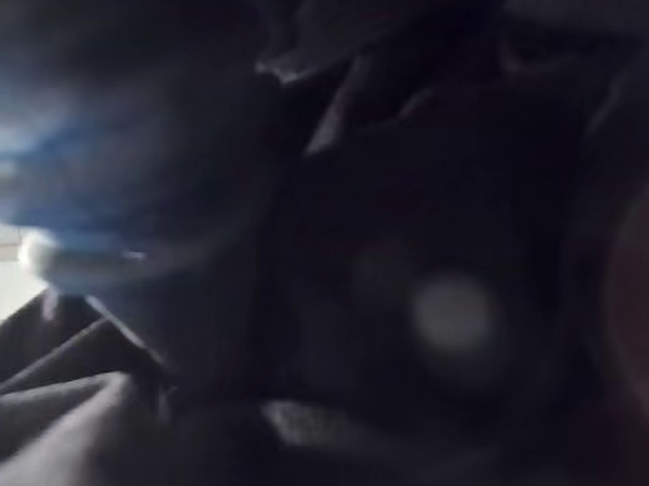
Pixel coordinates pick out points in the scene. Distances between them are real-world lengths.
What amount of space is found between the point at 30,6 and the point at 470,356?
78mm

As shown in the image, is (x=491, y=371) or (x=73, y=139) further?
(x=491, y=371)

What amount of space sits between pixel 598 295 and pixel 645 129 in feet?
0.110

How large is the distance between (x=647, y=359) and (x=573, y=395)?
0.014 meters

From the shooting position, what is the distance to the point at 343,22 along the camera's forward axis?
61 millimetres

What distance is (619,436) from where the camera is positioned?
0.063 m

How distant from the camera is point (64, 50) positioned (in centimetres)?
4.1

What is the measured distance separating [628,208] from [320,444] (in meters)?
0.072

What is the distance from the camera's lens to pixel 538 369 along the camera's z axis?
70 millimetres

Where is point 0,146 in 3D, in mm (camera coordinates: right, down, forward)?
(-42, -13, 47)

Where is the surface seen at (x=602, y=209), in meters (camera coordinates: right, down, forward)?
(0.054, -0.007, 0.076)

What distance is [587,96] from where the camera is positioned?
0.262 ft

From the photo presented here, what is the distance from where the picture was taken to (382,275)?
0.069 meters

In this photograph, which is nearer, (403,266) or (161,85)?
(161,85)

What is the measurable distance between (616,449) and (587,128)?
60 millimetres

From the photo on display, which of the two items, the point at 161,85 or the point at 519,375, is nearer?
the point at 161,85

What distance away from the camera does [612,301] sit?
7.2cm

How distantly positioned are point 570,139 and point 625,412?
0.052 m

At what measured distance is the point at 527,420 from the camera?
0.219 ft

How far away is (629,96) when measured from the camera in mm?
77

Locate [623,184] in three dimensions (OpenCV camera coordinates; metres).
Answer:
(0.058, -0.011, 0.075)
